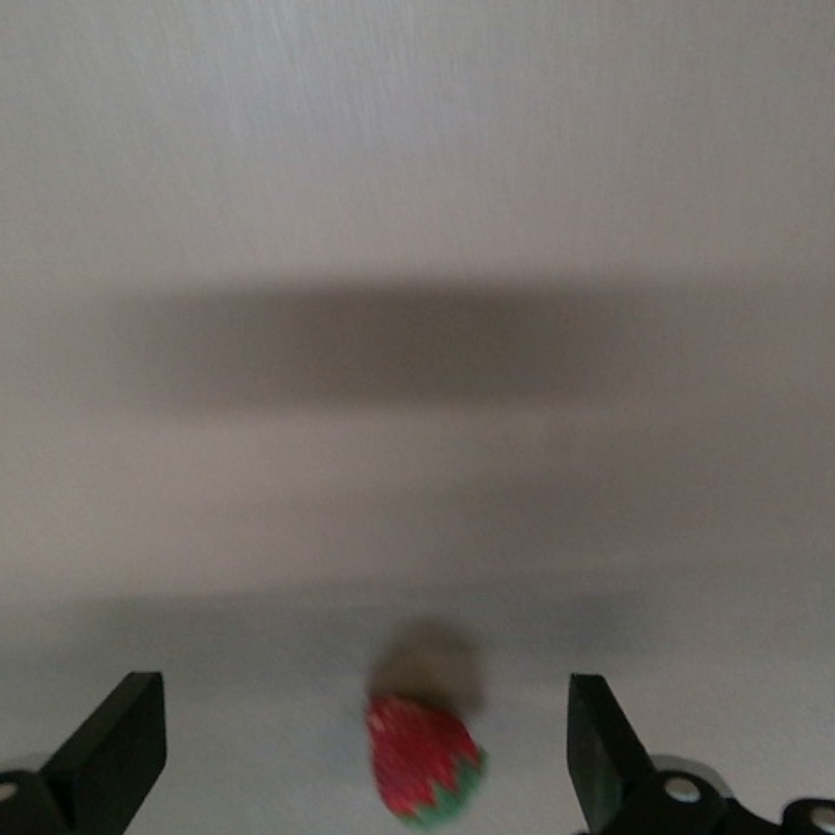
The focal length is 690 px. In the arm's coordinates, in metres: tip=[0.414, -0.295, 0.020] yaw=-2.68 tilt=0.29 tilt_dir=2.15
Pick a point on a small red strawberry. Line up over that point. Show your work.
Small red strawberry: at (427, 756)
Going straight down, the gripper lands at: (369, 623)
Offset right in the picture ≈ 0.014 m
Offset up in the picture ≈ -0.023 m
Picture right, in the arm's axes = (cos(yaw), sin(yaw)) = (cos(-2.68), sin(-2.68)) = (-0.895, -0.445)
Picture up, in the arm's axes = (-sin(yaw), cos(yaw)) = (0.445, -0.895)
Move = offset right × picture right + offset up × picture up = 0.014 × (-0.895, -0.445) + (-0.023) × (0.445, -0.895) = (-0.023, 0.014) m
Target = tip + move = (0.414, -0.295) + (-0.023, 0.014) = (0.391, -0.281) m
Length of the move = √((-0.023)² + 0.014²) = 0.027 m
Lined up before moving (within 0.02 m)? 0.027 ≥ 0.02, so no
